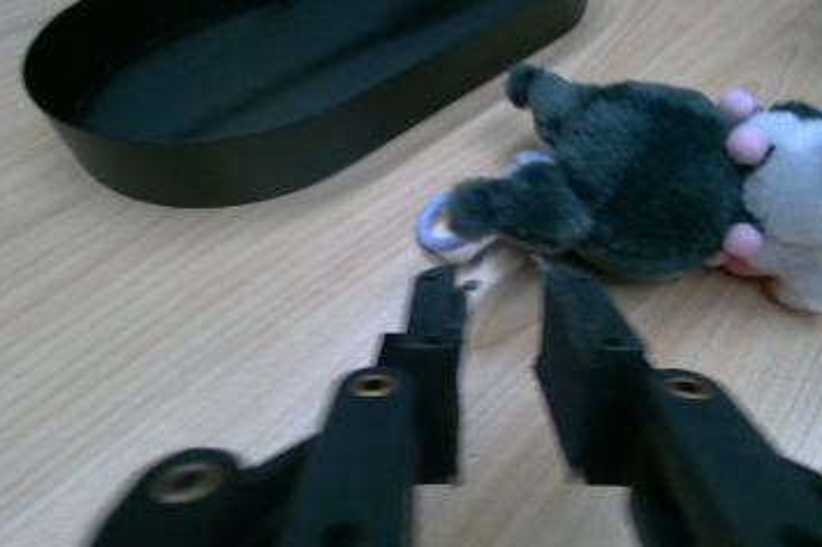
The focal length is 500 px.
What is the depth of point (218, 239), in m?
0.183
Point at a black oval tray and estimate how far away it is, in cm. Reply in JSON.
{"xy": [214, 98], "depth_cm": 23.0}
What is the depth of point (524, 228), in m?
0.141
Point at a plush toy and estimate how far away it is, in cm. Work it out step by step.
Location: (681, 184)
Edges: (656, 276), (685, 88)
Size in pixels = sqrt((685 - 656)^2 + (276 - 88)^2) = 190 px
Actual size: about 5.9 cm
Distance from the camera = focal length * actual size / size in pixels = 500 * 5.9 / 190 = 15.5 cm
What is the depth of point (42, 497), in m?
0.130
